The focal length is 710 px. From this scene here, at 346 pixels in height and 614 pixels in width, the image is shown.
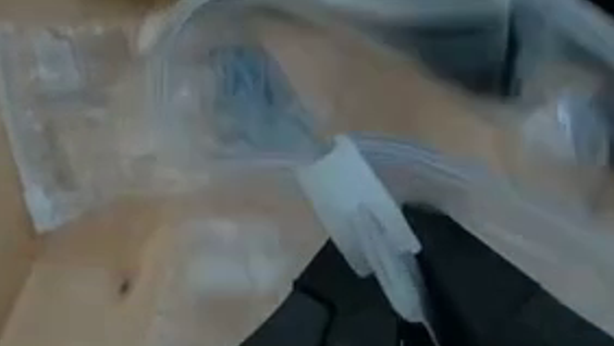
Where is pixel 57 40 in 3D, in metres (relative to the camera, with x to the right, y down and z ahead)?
(-0.142, -0.076, 0.400)

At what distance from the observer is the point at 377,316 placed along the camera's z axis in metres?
0.07

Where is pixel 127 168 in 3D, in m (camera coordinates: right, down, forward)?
(-0.084, -0.003, 0.335)

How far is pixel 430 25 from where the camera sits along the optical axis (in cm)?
11.7

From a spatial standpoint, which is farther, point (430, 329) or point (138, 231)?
point (138, 231)

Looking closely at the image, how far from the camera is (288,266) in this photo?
1.022 feet

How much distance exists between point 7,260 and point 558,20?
251 mm

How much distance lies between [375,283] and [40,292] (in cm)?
23.8

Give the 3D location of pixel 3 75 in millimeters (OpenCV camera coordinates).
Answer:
(-160, -52, 372)

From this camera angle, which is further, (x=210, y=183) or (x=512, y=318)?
(x=210, y=183)

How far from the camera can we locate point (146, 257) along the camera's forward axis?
304 mm

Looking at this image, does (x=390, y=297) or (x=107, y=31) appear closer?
(x=390, y=297)

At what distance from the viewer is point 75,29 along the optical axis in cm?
41.3

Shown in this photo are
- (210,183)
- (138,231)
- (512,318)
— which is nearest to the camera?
(512,318)

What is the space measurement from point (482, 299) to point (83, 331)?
23.1 centimetres

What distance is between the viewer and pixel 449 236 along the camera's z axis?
0.294ft

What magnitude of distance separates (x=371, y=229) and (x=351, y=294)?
0.062ft

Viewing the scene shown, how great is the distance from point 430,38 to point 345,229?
4.3cm

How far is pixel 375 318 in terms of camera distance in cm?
6.9

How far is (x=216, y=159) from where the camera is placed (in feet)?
1.14

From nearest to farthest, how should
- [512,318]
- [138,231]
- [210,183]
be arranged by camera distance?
[512,318] < [138,231] < [210,183]

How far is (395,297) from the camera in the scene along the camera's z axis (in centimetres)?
7.6

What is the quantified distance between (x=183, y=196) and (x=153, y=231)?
0.97 inches
